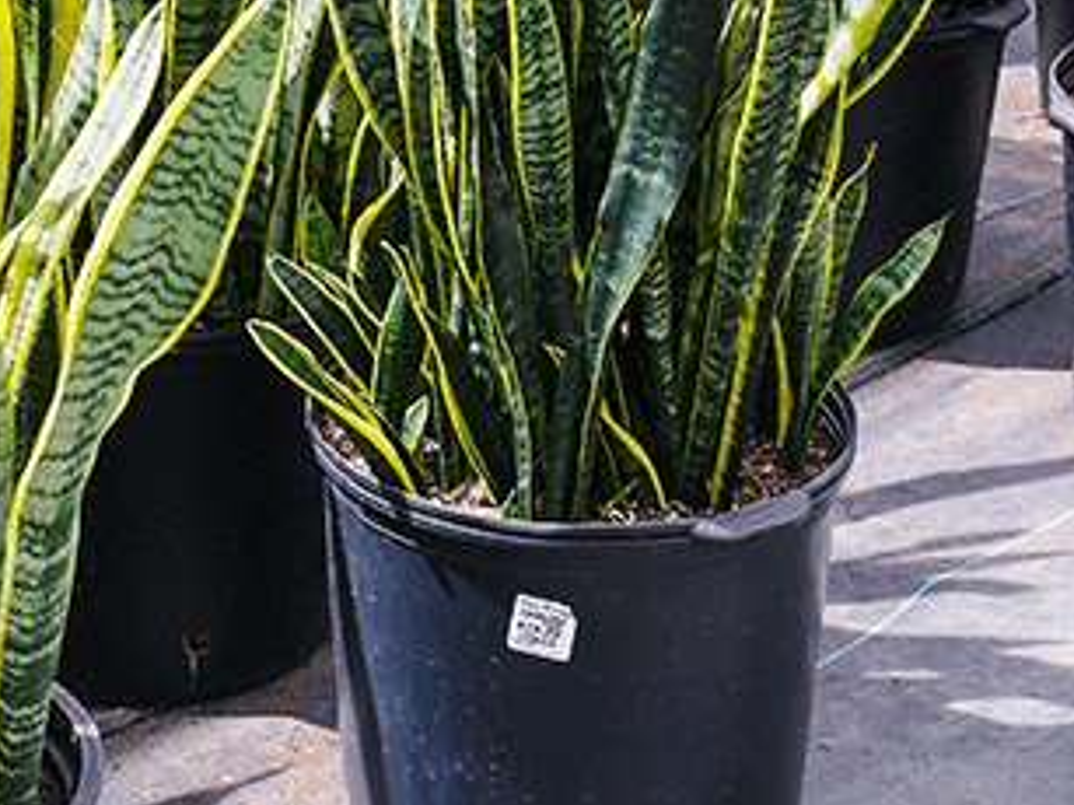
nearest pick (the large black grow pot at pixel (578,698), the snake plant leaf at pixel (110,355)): The snake plant leaf.
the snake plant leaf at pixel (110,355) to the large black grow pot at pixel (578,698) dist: 0.5 m.
